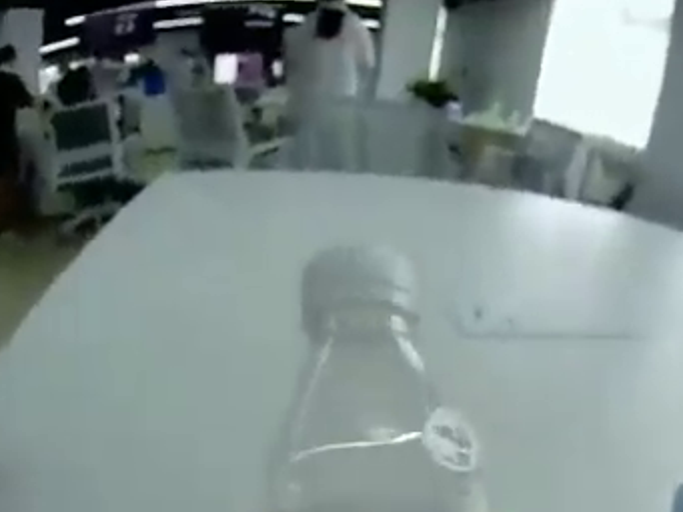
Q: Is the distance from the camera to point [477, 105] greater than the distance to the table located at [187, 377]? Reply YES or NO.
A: YES.
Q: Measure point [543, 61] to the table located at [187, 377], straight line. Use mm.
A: 4380
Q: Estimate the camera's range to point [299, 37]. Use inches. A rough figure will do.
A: 89
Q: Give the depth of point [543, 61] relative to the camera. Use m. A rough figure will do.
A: 3.56
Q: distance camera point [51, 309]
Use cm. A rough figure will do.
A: 38
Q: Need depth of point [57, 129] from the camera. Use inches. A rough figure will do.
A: 82
